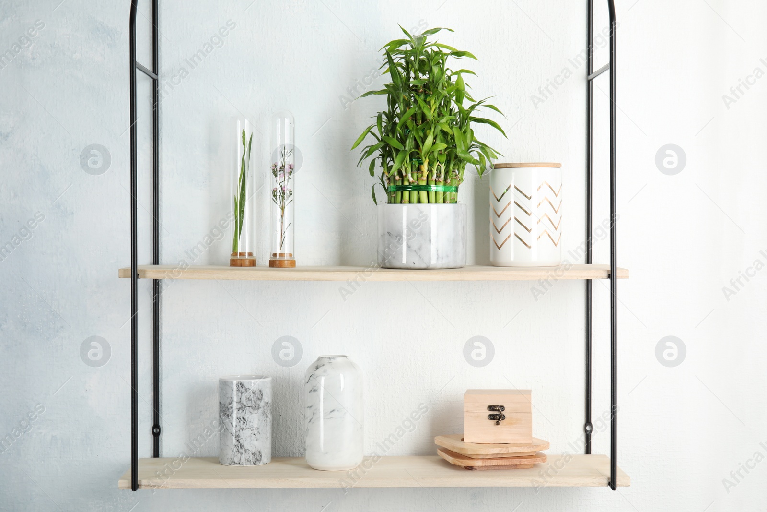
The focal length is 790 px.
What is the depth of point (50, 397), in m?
1.325
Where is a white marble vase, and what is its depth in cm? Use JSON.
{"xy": [333, 414], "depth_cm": 122.1}
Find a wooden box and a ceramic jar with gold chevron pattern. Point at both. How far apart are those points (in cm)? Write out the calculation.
Wooden box: pixel (506, 425), depth ~ 124.1 cm
Ceramic jar with gold chevron pattern: pixel (526, 214), depth ~ 122.8 cm
Offset in the image plane ~ 33.3 cm
Depth offset = 124.1 - 122.8 = 1.3 cm
Straight-line distance = sqrt(offset in the image plane**2 + depth offset**2) = sqrt(33.3**2 + 1.3**2) = 33.3 cm
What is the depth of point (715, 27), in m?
1.341
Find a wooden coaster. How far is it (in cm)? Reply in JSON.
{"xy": [489, 447], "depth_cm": 122.3}
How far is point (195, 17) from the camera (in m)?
1.327
